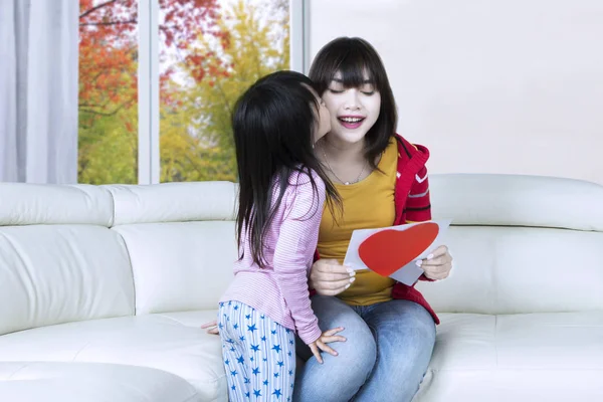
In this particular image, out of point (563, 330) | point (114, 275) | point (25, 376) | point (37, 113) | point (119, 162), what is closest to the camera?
point (25, 376)

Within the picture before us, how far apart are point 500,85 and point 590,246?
1.27 m

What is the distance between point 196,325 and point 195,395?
1.63 feet

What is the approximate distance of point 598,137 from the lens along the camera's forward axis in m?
3.18

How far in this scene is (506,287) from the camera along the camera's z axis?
2.27 meters

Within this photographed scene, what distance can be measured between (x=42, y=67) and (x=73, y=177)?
52 cm

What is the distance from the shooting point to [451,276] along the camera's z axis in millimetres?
2299

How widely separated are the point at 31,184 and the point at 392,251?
48.0 inches

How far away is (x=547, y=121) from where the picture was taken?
3.27 meters

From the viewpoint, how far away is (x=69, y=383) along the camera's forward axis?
1404mm

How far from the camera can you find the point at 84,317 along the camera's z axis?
7.13ft

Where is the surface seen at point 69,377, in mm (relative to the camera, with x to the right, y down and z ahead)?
(-440, 335, 1455)

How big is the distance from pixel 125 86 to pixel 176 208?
2.32 meters

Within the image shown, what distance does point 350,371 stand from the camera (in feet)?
5.06

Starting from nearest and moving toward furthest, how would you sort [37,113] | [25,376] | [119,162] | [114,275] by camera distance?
[25,376] → [114,275] → [37,113] → [119,162]

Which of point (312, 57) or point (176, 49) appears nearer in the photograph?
point (312, 57)

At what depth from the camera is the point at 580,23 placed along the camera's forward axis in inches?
127

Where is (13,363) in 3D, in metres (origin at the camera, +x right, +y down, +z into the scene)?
(-0.62, 0.35, 1.64)

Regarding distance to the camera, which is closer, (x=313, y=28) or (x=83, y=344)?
(x=83, y=344)

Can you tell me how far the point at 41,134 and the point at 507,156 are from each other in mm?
2098

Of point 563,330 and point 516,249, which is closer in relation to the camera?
point 563,330

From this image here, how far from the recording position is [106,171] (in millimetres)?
4496

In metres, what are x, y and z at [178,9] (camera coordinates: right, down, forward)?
(-0.76, -1.18, 4.72)
